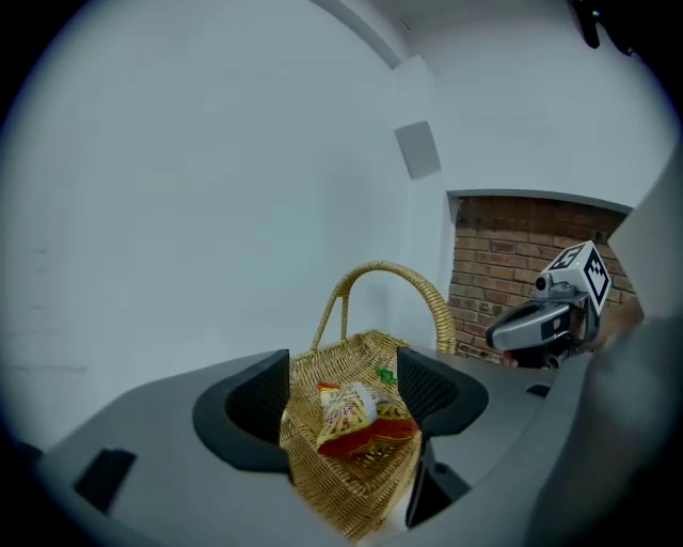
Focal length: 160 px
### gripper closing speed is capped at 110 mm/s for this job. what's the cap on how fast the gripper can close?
the gripper's closing speed is capped at 110 mm/s.

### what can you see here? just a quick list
basket, snack packet, small green item, gripper fingers, brick wall, another handheld device with a marker cube

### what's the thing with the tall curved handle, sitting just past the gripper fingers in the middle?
it's a woven wicker basket.

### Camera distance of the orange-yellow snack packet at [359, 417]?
~9.4 centimeters

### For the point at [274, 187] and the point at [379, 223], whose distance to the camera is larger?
the point at [379, 223]

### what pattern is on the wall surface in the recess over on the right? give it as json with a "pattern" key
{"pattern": "brick"}

